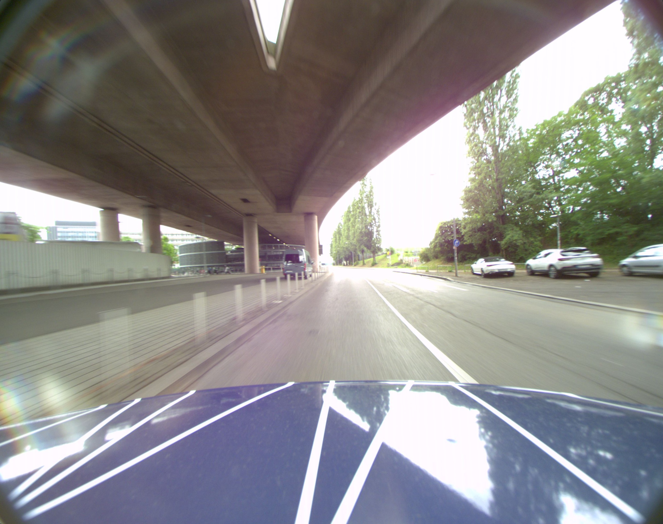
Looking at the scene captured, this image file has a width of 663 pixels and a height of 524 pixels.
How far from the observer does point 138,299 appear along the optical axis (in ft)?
31.8

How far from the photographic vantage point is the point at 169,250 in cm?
6646

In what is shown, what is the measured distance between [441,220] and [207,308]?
3177 cm

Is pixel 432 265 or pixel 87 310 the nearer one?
pixel 87 310

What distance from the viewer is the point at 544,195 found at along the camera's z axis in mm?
21469

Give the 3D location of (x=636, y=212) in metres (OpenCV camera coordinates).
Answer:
(25.16, -4.32, 19.29)

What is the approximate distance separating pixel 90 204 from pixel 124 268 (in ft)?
46.0

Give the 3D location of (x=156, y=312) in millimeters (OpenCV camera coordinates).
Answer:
(-5595, 1512, 7402)

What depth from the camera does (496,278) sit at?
16.0 meters

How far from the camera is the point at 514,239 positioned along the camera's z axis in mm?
21515

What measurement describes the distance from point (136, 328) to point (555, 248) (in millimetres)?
31436

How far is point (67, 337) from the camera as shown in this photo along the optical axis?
4.98m

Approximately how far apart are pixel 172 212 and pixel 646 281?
42577 millimetres

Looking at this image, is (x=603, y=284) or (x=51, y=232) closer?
(x=603, y=284)

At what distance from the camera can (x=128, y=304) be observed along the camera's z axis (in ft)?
28.1

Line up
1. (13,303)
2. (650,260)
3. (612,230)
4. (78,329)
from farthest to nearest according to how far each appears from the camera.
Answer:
(612,230) → (650,260) → (13,303) → (78,329)

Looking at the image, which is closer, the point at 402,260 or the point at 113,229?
the point at 113,229

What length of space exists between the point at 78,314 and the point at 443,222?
32.4m

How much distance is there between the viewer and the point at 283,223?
43017mm

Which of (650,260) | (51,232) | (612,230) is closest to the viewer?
(650,260)

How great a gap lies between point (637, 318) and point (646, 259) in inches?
322

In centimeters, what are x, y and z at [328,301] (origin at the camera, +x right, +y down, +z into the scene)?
(-20, 154, 989)

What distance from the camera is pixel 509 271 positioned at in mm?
15337
